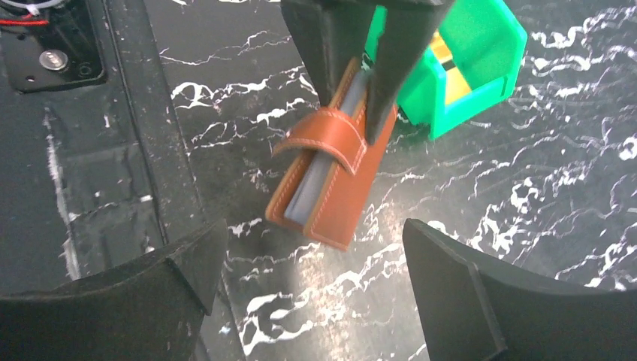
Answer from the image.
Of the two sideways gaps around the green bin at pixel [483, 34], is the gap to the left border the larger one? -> yes
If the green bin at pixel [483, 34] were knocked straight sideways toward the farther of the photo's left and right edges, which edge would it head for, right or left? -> left
